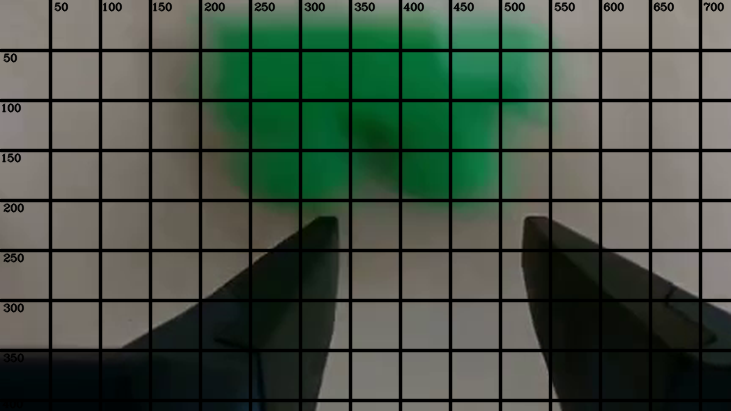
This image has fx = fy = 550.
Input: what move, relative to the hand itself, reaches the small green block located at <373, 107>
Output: Left: 1.2 cm, up: 2.6 cm, forward: 0.2 cm
